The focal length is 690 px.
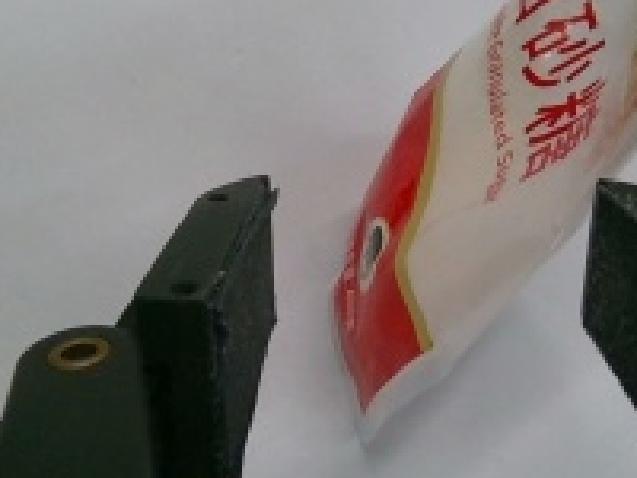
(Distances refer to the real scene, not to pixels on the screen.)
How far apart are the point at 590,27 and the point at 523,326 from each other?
0.123 metres

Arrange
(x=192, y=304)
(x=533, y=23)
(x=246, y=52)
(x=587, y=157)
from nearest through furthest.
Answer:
(x=192, y=304) → (x=587, y=157) → (x=533, y=23) → (x=246, y=52)

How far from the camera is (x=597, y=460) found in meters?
0.228

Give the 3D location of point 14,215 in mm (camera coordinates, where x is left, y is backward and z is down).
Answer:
(92, -214, -7)

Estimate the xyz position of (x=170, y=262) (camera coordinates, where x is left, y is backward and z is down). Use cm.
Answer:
(1.8, -8.4, 0.3)

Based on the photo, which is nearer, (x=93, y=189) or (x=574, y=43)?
(x=574, y=43)

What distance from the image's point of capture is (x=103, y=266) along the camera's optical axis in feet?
0.700

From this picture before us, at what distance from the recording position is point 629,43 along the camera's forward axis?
139 millimetres

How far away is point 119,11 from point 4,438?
0.768 ft

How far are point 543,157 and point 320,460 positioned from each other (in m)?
0.109

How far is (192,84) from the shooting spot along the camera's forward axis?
0.259 m

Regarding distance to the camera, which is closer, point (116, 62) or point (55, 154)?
point (55, 154)

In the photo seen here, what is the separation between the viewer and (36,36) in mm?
250

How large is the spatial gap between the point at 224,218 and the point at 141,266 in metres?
0.129

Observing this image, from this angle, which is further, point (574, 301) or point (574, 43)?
point (574, 301)

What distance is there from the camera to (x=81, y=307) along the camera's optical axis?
0.674 feet

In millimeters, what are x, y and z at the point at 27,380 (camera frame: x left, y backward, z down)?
(28, -70, 14)

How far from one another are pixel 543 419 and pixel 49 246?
0.168m

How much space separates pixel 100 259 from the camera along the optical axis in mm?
214

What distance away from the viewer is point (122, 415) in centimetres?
6.5

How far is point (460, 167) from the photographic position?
6.73 inches

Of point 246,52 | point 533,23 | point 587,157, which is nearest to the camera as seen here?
point 587,157

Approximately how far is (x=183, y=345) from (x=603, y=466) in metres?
0.197
